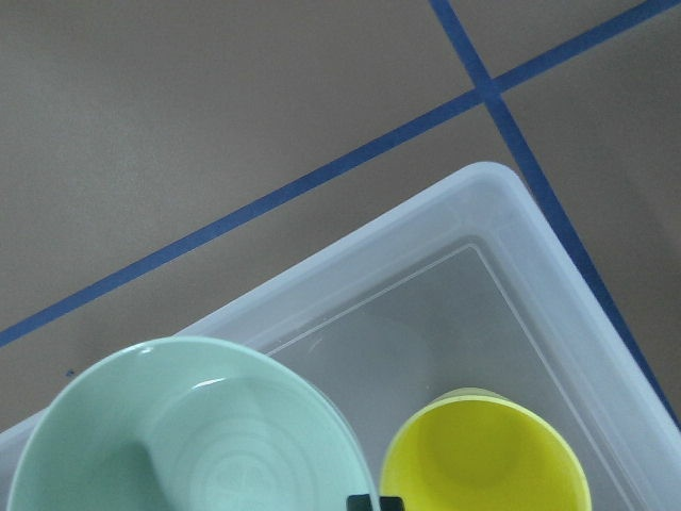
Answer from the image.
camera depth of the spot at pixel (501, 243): 263 millimetres
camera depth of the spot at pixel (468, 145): 284 millimetres
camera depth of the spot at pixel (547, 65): 278 millimetres
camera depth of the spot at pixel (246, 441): 212 millimetres
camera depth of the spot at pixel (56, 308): 335 millimetres
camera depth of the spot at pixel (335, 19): 309 millimetres
